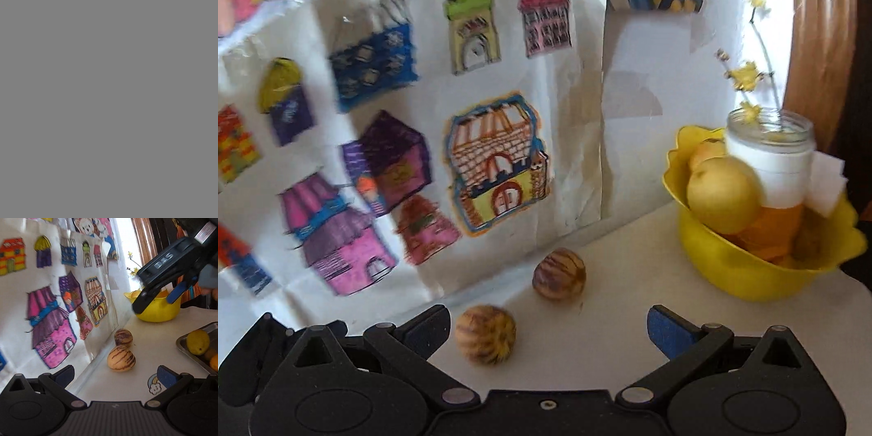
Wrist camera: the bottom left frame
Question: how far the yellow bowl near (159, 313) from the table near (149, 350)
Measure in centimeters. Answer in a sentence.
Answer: The distance of the yellow bowl near (159, 313) from the table near (149, 350) is about 14.2 cm.

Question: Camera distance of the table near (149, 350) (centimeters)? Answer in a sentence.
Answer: The camera is separated from the table near (149, 350) by 29.2 cm.

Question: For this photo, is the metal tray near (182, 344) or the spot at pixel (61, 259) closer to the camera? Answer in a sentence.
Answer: Between the metal tray near (182, 344) and the spot at pixel (61, 259), the one that comes first in depth is the spot at pixel (61, 259).

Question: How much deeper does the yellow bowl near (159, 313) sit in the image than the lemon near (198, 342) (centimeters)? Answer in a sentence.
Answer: The yellow bowl near (159, 313) is more remote from the camera than the lemon near (198, 342) by 16.9 cm.

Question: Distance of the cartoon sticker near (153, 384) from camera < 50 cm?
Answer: Yes

